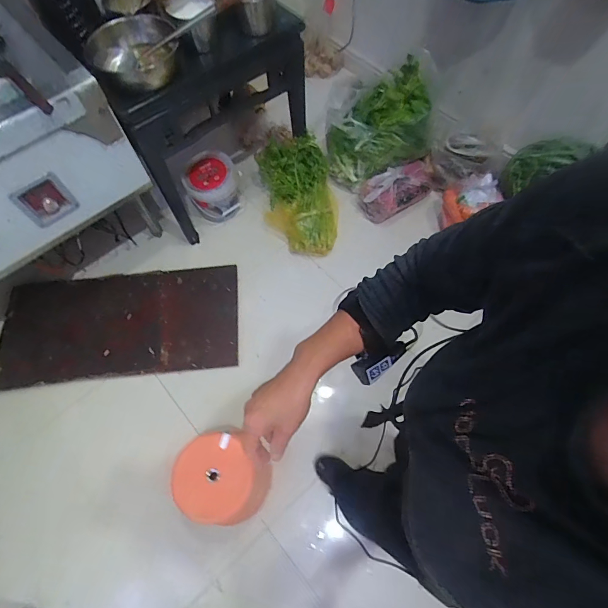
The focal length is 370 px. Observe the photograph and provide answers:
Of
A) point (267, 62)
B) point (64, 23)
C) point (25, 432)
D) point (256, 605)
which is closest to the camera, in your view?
point (64, 23)

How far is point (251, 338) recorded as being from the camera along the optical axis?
1.57m

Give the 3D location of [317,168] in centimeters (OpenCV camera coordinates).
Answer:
(6.4, -64.6, 176.6)

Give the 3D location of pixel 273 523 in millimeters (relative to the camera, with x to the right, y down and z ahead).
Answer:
(-105, 757, 1280)

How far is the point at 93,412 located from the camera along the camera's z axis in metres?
1.63

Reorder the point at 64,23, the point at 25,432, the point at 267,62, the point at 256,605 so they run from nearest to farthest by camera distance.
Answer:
the point at 64,23 < the point at 256,605 < the point at 267,62 < the point at 25,432

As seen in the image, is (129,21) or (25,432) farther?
(25,432)

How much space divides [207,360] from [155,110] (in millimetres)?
913

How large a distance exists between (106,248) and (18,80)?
737mm

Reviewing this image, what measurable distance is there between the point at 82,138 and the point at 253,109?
1.02 metres

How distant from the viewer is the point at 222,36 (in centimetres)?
123.8

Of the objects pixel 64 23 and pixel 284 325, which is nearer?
pixel 64 23

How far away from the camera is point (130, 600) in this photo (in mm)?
1186

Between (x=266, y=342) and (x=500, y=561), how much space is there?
1364mm

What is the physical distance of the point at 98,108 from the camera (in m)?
1.08

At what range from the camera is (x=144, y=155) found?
1363 mm

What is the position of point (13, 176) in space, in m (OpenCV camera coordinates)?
(-0.824, -0.363, 1.056)

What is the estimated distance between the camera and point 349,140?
1.63 m

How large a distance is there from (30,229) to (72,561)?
3.656 feet

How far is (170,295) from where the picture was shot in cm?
163.8

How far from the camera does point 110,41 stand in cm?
114.9

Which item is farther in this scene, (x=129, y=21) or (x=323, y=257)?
(x=323, y=257)

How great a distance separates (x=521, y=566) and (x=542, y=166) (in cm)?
161.4
